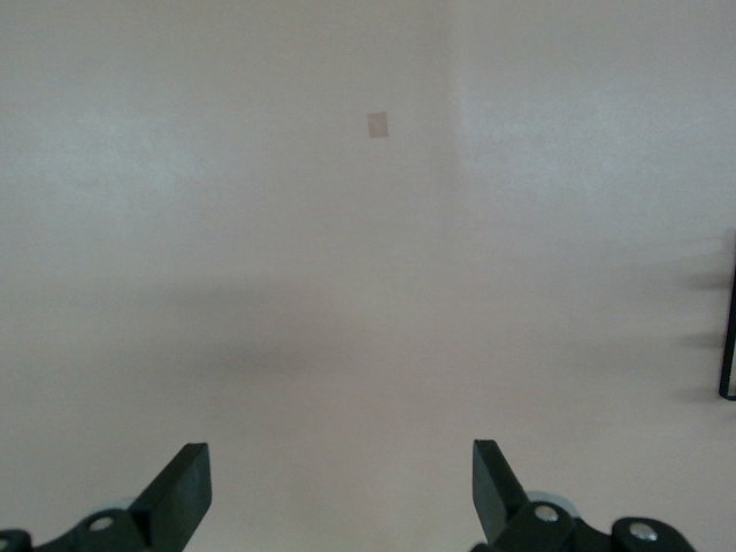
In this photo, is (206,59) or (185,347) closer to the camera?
(206,59)

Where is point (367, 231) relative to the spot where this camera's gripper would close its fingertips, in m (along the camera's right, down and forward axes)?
(0.005, -0.126, 0.410)

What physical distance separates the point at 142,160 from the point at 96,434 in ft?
1.302

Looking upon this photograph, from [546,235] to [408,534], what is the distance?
0.464m

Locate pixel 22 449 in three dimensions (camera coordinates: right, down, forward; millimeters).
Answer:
(-512, 246, 648)

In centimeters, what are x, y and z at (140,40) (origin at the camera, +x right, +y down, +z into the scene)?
(-28.7, -29.9, 54.9)

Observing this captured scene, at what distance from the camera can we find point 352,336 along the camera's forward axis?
598mm

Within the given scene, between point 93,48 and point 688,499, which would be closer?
point 93,48

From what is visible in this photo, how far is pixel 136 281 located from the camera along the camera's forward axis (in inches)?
23.62

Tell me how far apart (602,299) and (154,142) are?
24.07 inches

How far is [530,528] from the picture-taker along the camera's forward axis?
0.099m

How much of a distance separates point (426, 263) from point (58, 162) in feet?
1.638

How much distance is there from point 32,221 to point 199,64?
309 millimetres

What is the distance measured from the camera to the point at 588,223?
560 mm

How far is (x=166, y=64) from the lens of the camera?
0.552 m

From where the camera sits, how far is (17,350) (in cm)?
62.4

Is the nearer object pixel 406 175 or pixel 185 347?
pixel 406 175

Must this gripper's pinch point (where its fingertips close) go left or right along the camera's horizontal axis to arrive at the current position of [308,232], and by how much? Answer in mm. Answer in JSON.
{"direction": "left", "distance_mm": 71}

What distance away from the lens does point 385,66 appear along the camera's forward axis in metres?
0.541

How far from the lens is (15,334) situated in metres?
0.620

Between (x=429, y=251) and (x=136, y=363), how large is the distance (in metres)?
0.434

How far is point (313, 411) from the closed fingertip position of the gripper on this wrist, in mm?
474

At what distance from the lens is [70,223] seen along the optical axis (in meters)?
0.591

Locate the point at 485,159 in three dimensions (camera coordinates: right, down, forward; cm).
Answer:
(14.2, -15.1, 55.3)

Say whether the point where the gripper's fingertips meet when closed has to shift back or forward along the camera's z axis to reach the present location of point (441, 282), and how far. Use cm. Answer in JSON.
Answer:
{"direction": "forward", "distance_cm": 41.6}
